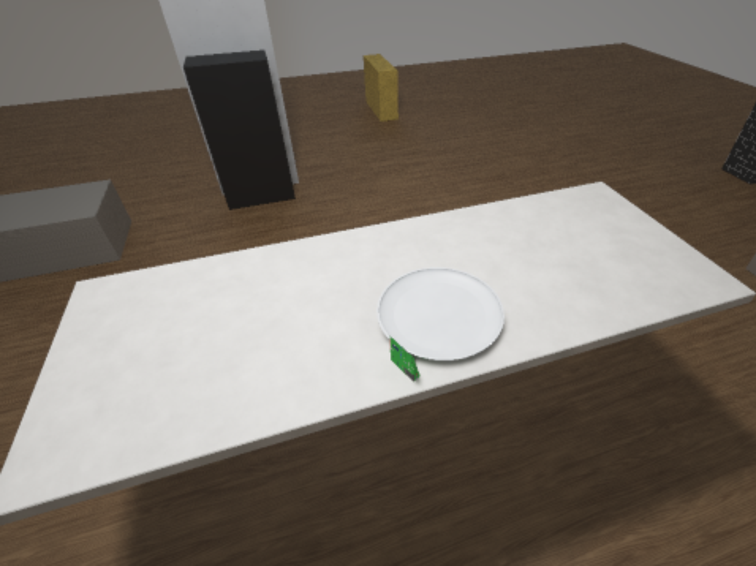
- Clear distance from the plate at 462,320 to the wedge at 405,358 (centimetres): 1.0
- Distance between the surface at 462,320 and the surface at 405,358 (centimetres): 18.2
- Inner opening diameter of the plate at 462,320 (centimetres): 25.1
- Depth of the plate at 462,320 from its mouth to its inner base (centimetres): 1.7
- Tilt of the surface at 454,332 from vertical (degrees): 90
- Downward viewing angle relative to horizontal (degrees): 43
